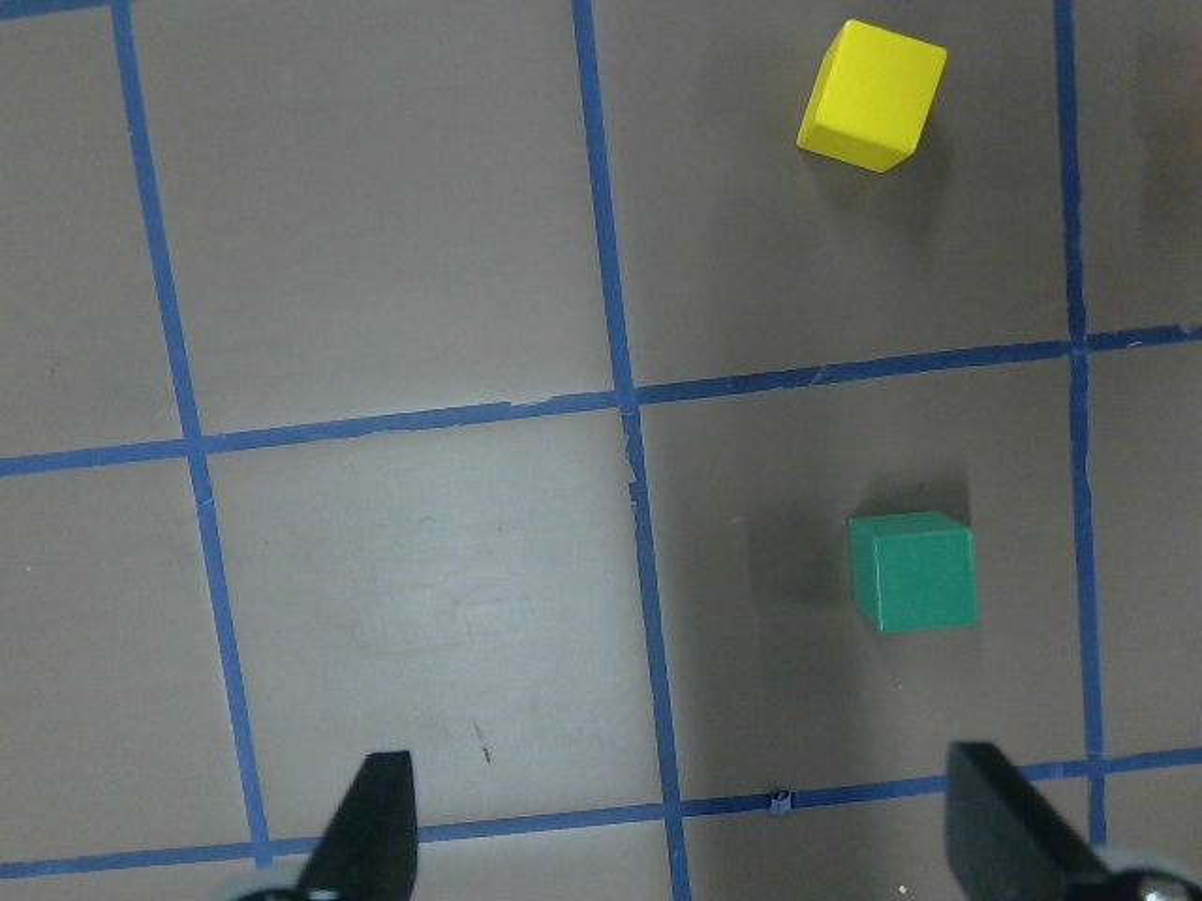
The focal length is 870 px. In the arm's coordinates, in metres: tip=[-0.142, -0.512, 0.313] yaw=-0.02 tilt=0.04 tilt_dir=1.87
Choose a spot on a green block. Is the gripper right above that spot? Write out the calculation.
Green block: pixel (911, 558)
Where the gripper would land: (641, 515)
Gap right in the image ≈ 0.130 m
Gap up in the image ≈ -0.017 m
Image right, in the arm's axes = (cos(yaw), sin(yaw)) = (cos(-0.02), sin(-0.02)) = (1.000, -0.020)
Image up, in the arm's axes = (-sin(yaw), cos(yaw)) = (0.020, 1.000)
Move = gap right * image right + gap up * image up = 0.130 * (1.000, -0.020) + (-0.017) * (0.020, 1.000) = (0.130, -0.020) m
Goal = tip + move = (-0.142, -0.512) + (0.130, -0.020) = (-0.012, -0.532) m
Length of the move = sqrt(0.130^2 + (-0.020)^2) = 0.132 m
Lined up (within 0.02 m)? 0.132 >= 0.02, so no
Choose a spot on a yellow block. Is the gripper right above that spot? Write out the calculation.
Yellow block: pixel (878, 76)
Where the gripper would land: (641, 515)
Gap right in the image ≈ 0.113 m
Gap up in the image ≈ 0.209 m
Image right, in the arm's axes = (cos(yaw), sin(yaw)) = (cos(-0.02), sin(-0.02)) = (1.000, -0.020)
Image up, in the arm's axes = (-sin(yaw), cos(yaw)) = (0.020, 1.000)
Move = gap right * image right + gap up * image up = 0.113 * (1.000, -0.020) + 0.209 * (0.020, 1.000) = (0.117, 0.207) m
Goal = tip + move = (-0.142, -0.512) + (0.117, 0.207) = (-0.025, -0.305) m
Length of the move = sqrt(0.117^2 + 0.207^2) = 0.238 m
Lined up (within 0.02 m)? 0.238 >= 0.02, so no
